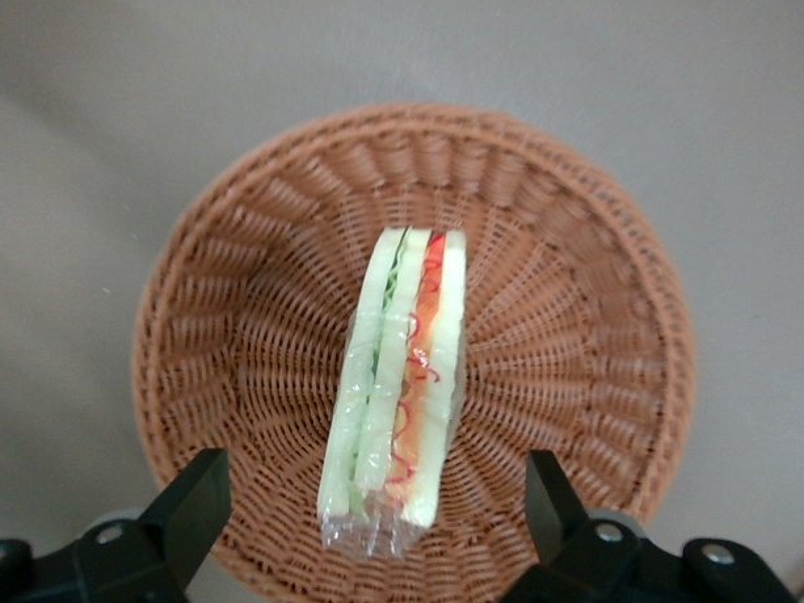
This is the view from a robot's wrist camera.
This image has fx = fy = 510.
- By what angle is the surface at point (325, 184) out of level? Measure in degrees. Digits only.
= 58
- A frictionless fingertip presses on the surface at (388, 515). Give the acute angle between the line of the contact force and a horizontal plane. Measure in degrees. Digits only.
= 87
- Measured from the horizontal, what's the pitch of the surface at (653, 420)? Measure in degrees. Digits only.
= 65
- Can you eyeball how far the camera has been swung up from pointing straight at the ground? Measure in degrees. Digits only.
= 10
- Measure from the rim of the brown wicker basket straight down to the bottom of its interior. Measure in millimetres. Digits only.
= 46
